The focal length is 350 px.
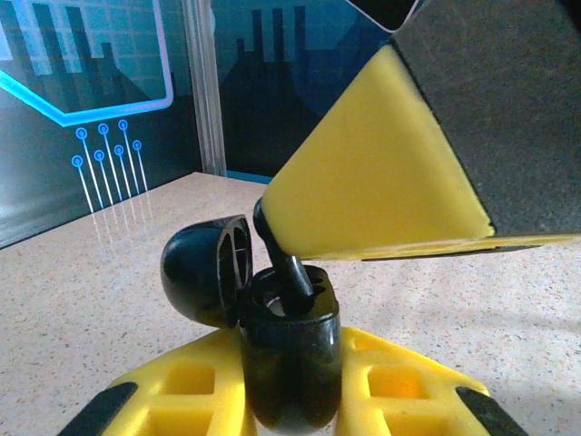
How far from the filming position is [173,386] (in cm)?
6.6

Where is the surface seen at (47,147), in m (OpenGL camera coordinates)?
(-0.345, 0.099, -0.497)

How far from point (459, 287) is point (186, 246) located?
0.366 meters

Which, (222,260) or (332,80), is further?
(332,80)

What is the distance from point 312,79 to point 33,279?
505 mm

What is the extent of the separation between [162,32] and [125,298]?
49.3 cm

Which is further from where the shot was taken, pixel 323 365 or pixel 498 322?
pixel 498 322

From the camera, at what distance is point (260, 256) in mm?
435

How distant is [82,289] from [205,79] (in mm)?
474

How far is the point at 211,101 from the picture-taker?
0.717 metres

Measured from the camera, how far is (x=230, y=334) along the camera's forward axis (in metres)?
0.079

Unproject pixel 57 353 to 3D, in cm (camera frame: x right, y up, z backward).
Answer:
(-19.9, -11.6, -29.9)

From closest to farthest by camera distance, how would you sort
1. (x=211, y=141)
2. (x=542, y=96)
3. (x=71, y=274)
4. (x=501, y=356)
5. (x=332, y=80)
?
1. (x=542, y=96)
2. (x=501, y=356)
3. (x=71, y=274)
4. (x=332, y=80)
5. (x=211, y=141)

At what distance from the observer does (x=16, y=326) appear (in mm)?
330

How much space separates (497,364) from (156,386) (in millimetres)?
299

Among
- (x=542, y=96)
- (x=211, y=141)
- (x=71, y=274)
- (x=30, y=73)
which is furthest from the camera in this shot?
(x=211, y=141)

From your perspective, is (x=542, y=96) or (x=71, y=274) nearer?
(x=542, y=96)

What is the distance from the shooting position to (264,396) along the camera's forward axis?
0.064 meters

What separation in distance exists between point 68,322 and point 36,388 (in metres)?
0.076

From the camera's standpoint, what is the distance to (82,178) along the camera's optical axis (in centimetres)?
54.8

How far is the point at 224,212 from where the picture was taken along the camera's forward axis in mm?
563

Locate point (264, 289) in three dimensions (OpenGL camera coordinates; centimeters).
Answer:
(-0.6, -1.5, -7.6)

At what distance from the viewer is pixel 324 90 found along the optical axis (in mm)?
612
